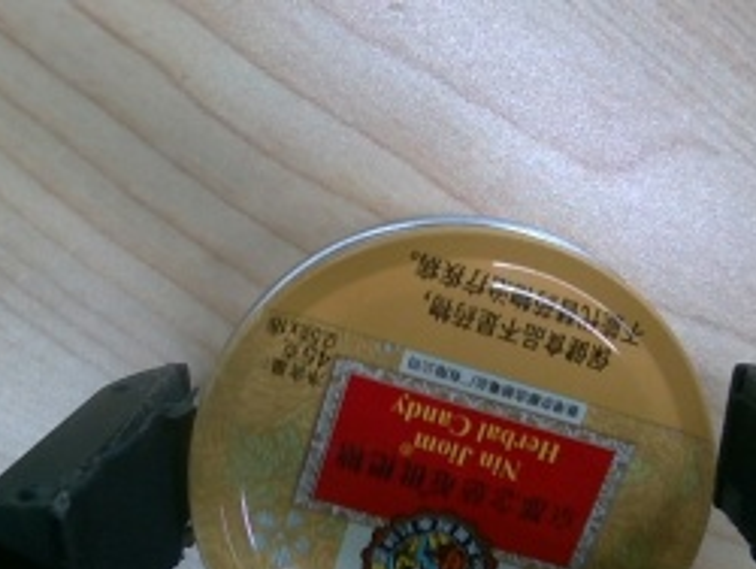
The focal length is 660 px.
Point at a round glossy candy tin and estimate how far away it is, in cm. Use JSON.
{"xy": [452, 476], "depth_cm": 8.5}
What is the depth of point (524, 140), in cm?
9.7
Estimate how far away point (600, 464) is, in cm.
8.6
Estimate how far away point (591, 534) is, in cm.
8.8
